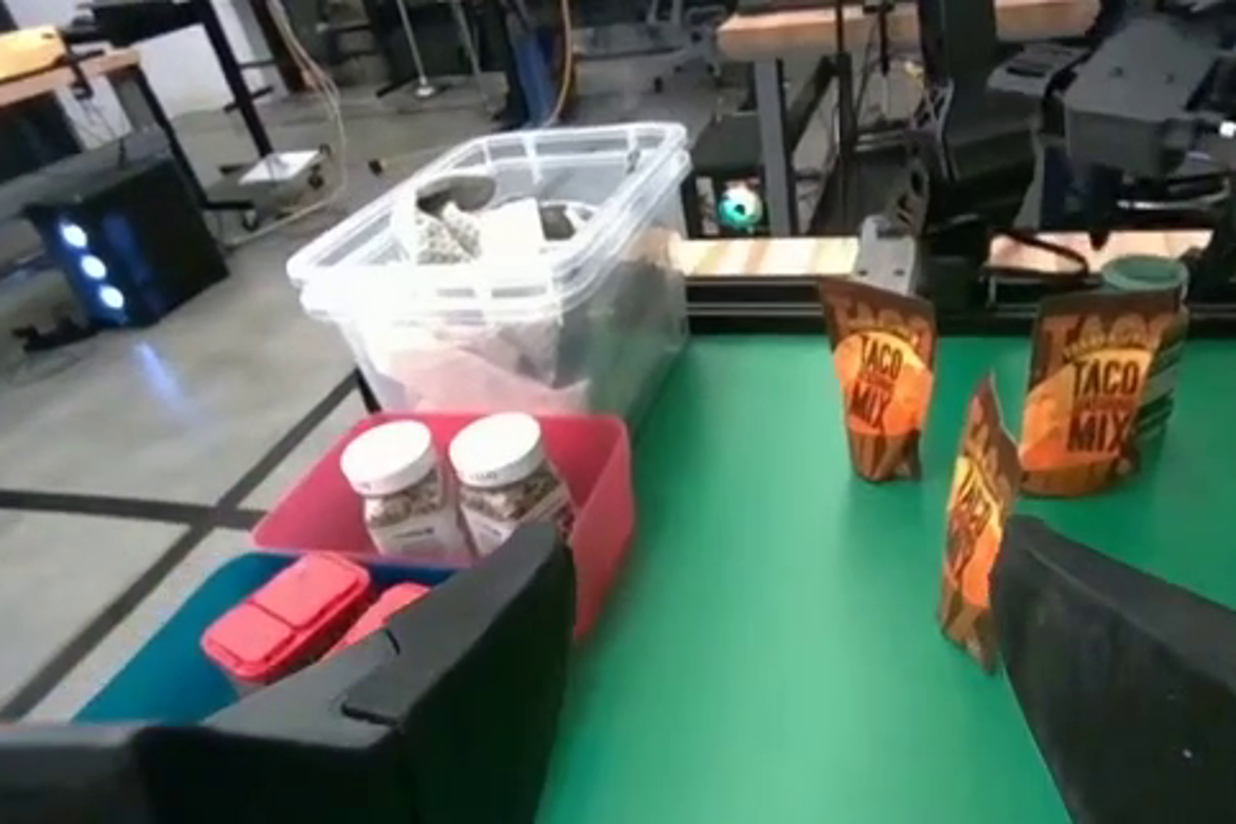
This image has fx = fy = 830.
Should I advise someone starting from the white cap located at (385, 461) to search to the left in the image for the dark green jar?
No.
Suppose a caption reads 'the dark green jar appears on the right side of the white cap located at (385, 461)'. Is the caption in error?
No.
